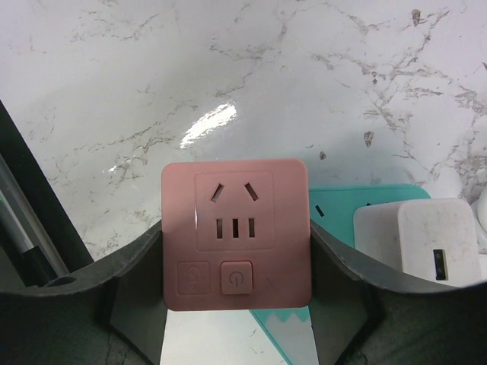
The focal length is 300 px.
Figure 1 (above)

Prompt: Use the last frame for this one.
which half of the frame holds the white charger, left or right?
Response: Right

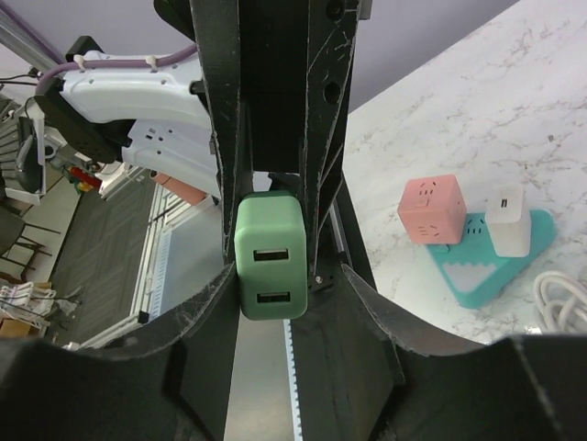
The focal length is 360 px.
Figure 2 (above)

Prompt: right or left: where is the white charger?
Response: Right

